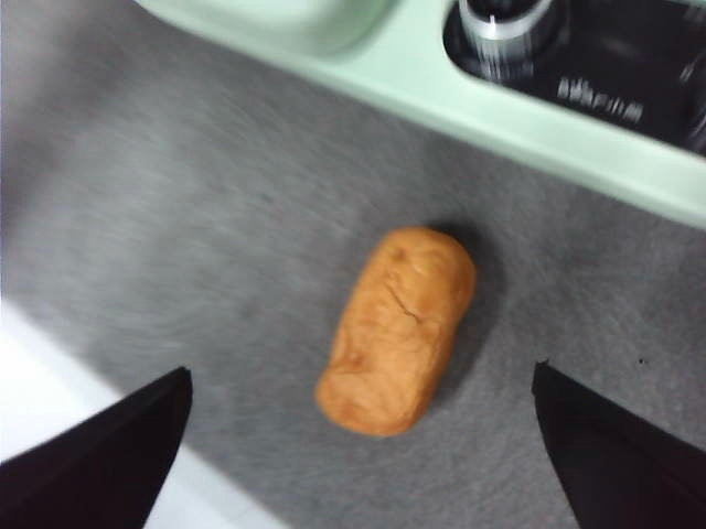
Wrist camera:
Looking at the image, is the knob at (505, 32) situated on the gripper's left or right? right
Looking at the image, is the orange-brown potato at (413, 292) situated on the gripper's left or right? right
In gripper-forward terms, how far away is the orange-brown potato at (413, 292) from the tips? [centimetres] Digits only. 8
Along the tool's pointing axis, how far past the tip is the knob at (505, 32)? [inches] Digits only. 3
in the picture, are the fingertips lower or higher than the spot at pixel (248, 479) higher
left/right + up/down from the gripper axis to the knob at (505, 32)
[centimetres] right by 5 / up by 8
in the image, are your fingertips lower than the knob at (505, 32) yes
